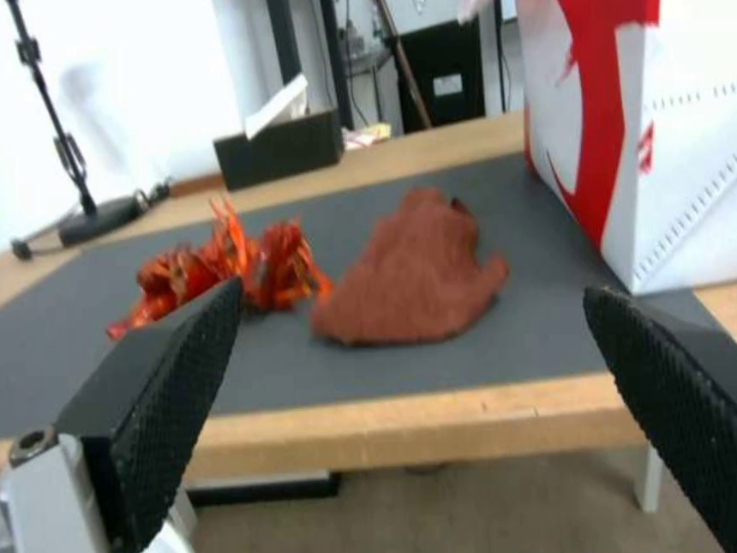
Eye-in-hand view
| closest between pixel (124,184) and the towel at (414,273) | The towel at (414,273) |
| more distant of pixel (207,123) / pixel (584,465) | Pixel (584,465) |
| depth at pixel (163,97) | 87.9 cm |
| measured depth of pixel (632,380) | 10.1 cm |
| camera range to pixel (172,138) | 90.6 cm |
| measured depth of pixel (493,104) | 261.4 cm |
